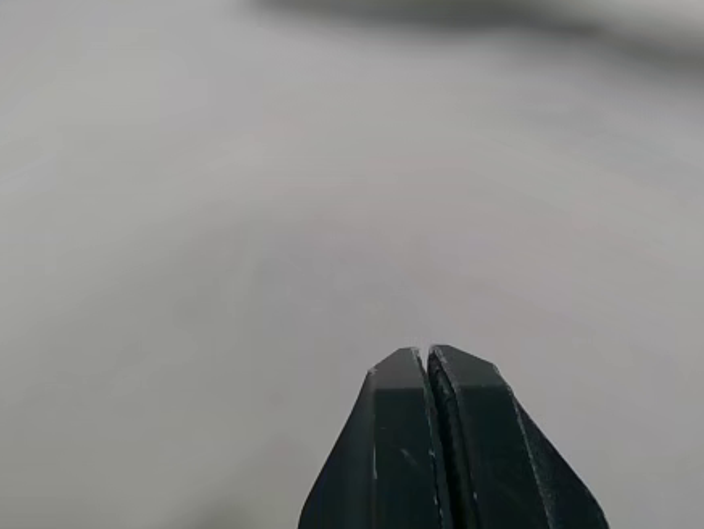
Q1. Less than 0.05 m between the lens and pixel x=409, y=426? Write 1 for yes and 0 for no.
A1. 0

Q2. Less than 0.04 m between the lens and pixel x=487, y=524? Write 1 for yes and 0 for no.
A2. 0

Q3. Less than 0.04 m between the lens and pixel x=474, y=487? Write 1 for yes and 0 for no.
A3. 0

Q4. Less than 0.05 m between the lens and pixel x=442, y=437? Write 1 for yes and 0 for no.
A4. 0

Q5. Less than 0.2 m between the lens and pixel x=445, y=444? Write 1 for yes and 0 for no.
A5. 1

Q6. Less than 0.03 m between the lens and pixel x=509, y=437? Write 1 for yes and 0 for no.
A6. 0

